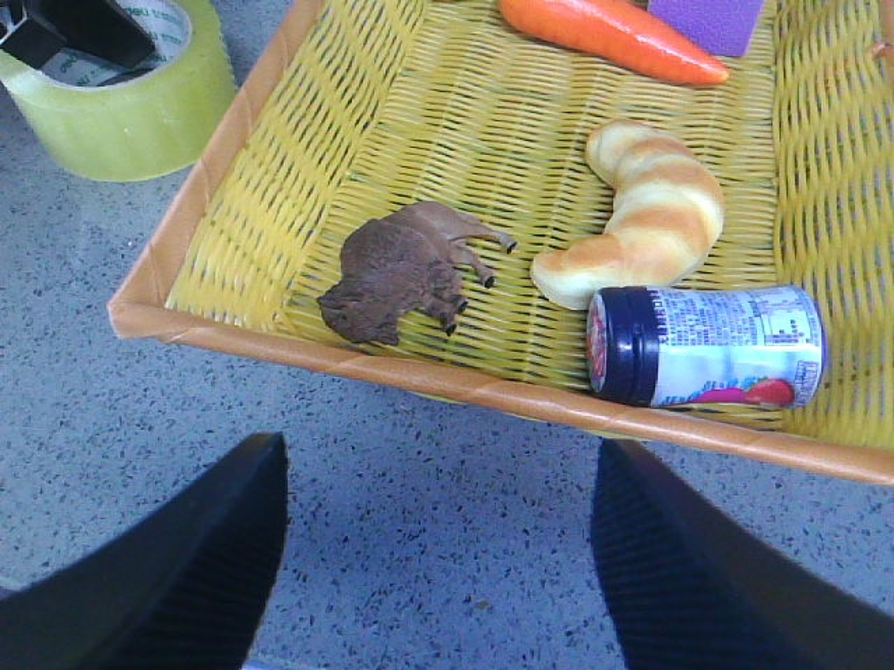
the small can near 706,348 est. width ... 4.3cm
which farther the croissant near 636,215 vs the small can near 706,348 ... the croissant
